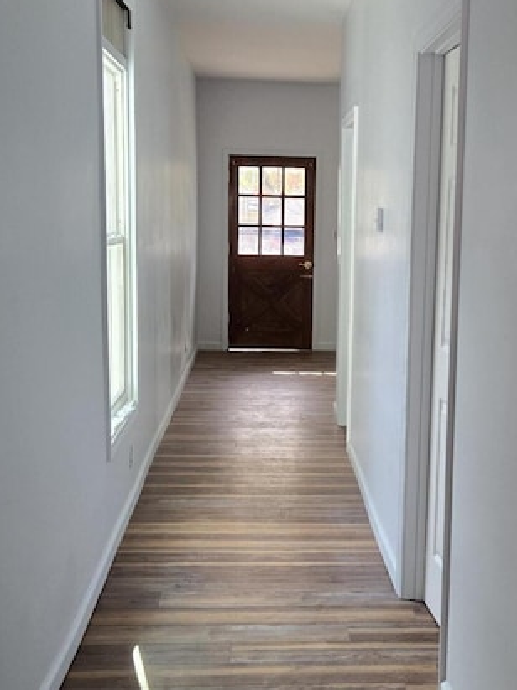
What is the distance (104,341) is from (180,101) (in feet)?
13.3

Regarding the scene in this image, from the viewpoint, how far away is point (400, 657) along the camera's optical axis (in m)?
2.92

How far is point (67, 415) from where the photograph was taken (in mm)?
2809

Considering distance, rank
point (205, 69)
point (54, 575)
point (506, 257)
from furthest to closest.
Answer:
point (205, 69) > point (54, 575) > point (506, 257)

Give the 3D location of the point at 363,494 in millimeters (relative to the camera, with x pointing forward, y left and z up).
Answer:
(4550, -537, -762)

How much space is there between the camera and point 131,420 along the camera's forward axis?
424 cm

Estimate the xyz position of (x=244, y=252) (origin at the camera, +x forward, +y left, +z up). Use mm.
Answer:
(9194, 140, 943)

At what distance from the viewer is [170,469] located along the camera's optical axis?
5.03 m

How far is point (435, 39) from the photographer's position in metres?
2.82

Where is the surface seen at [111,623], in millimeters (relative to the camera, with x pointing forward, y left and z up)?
(3162, 511, -974)

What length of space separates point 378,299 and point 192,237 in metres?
4.44

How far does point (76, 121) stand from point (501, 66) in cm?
140

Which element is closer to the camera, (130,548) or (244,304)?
(130,548)

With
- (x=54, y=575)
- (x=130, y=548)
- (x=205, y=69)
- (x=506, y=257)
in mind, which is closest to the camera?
(x=506, y=257)

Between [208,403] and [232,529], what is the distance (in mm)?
2707

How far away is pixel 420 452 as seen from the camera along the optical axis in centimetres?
327

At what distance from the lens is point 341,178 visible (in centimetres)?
624

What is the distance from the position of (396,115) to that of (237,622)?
2.04 m

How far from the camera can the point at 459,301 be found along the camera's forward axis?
8.08ft

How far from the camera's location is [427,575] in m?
3.31

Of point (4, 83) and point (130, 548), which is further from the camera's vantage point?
point (130, 548)

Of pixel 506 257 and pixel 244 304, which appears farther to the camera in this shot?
pixel 244 304

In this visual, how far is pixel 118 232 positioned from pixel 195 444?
1.87 meters
